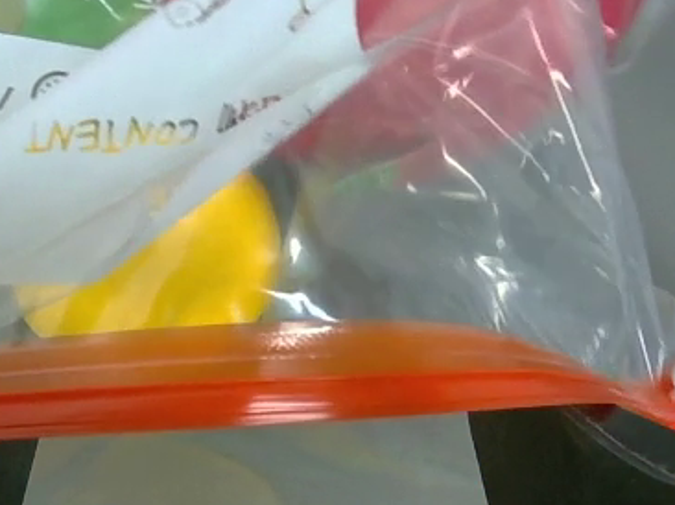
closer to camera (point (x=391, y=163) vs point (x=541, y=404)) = point (x=541, y=404)
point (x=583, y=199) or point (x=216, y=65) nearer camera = point (x=216, y=65)
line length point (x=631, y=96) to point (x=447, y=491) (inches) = 6.4
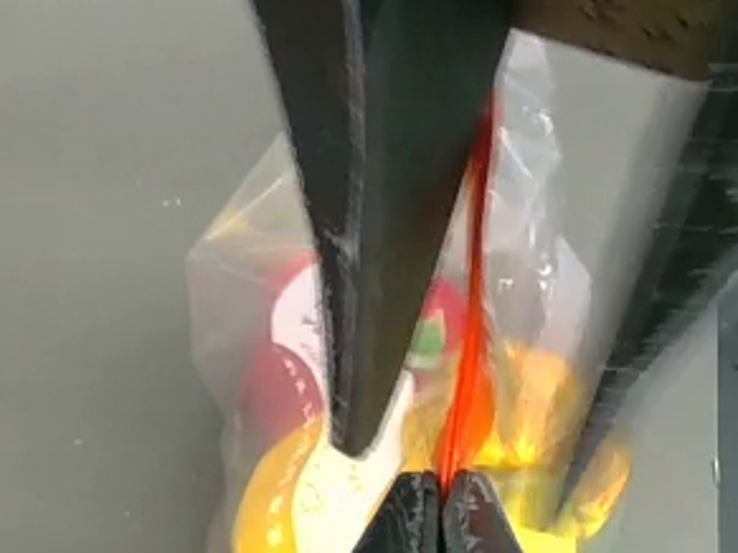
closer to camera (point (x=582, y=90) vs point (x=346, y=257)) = point (x=346, y=257)
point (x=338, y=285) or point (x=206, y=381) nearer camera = point (x=338, y=285)
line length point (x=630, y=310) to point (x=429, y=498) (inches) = 1.4
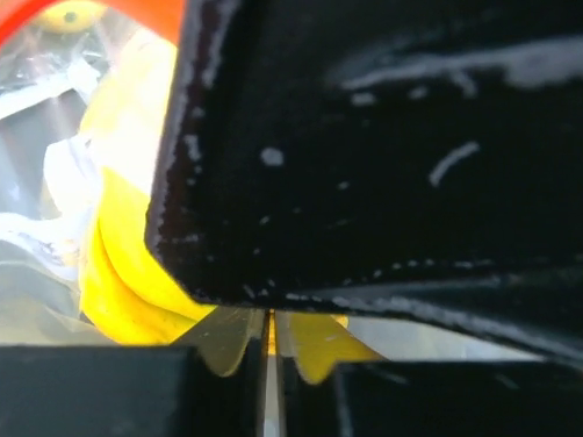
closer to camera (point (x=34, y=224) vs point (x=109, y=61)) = point (x=34, y=224)
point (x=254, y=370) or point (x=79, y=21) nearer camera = point (x=254, y=370)
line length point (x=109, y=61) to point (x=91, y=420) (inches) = 11.5
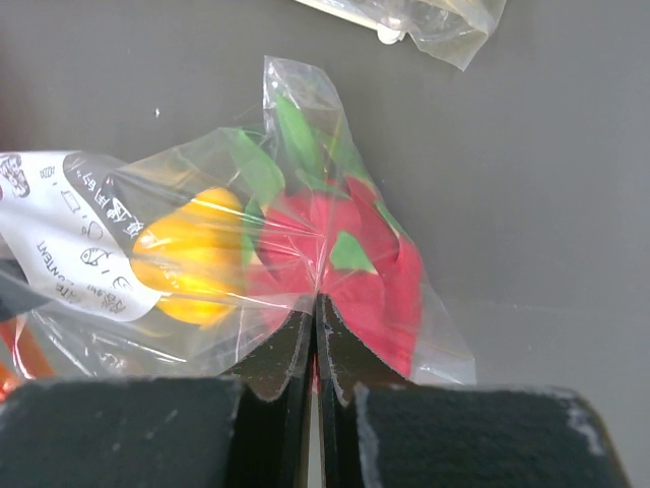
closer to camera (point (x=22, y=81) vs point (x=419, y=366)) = point (x=419, y=366)
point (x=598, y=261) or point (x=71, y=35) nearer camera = point (x=598, y=261)
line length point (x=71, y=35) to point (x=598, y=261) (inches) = 16.9
